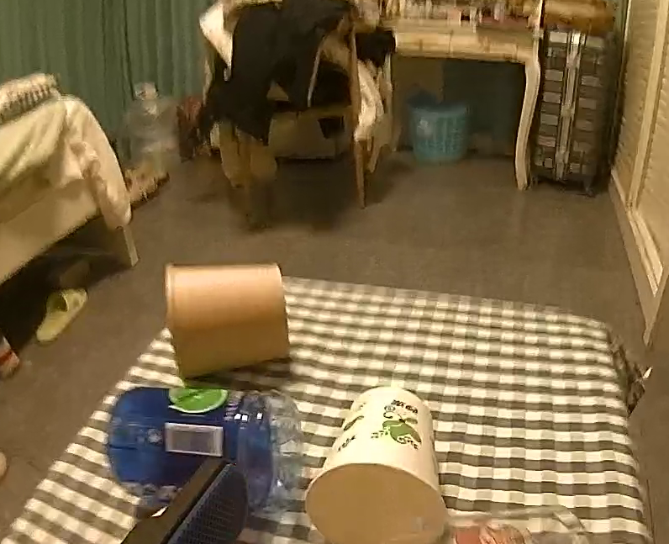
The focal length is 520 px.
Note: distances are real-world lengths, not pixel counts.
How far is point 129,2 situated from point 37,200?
2484 millimetres

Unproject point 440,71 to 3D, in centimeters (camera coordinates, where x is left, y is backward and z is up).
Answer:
(-48.5, -241.2, 100.9)

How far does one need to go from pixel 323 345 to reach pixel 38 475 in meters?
0.908

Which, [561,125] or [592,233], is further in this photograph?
[561,125]

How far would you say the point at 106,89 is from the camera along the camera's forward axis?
10.731 ft

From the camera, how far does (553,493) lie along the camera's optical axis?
268 millimetres

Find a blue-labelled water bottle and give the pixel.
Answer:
(197,436)

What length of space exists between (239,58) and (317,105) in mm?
389

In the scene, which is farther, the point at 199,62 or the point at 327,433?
the point at 199,62

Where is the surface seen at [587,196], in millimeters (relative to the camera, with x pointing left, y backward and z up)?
(-1098, -2072, 354)

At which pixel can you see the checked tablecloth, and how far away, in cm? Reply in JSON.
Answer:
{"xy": [533, 373], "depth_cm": 36.8}

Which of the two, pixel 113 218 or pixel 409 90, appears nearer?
pixel 113 218

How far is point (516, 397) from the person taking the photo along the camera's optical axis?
0.348 m

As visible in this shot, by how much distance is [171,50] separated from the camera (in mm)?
3095

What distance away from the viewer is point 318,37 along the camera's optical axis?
1.435 metres

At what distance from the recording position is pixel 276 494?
0.892ft

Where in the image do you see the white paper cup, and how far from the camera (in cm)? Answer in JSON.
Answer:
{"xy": [381, 466], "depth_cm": 22.4}

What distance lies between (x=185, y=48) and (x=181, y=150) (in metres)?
0.811

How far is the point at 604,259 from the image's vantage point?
1.561m

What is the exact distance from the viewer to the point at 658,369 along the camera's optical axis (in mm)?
1051
